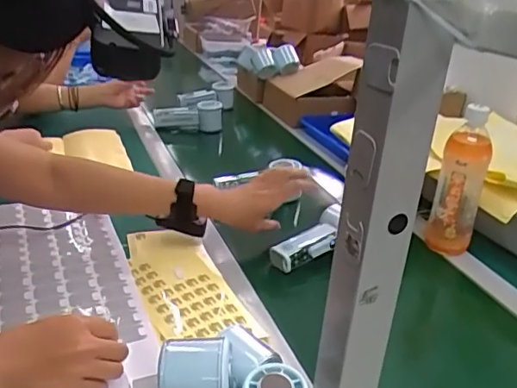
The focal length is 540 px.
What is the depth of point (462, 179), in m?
0.740
